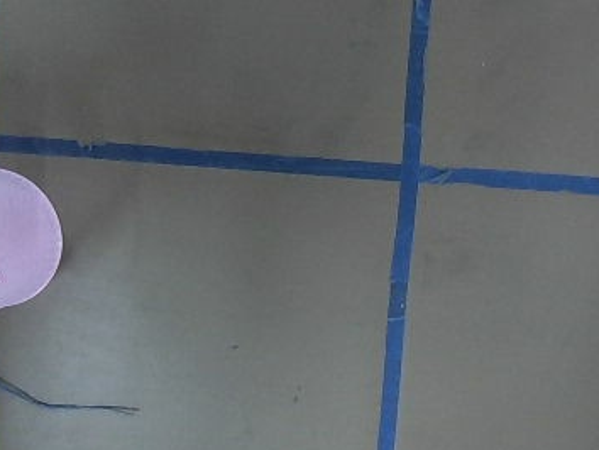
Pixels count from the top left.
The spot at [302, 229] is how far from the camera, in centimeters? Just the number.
45.2
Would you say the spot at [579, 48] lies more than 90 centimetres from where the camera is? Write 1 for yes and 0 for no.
0
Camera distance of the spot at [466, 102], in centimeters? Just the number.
43.4
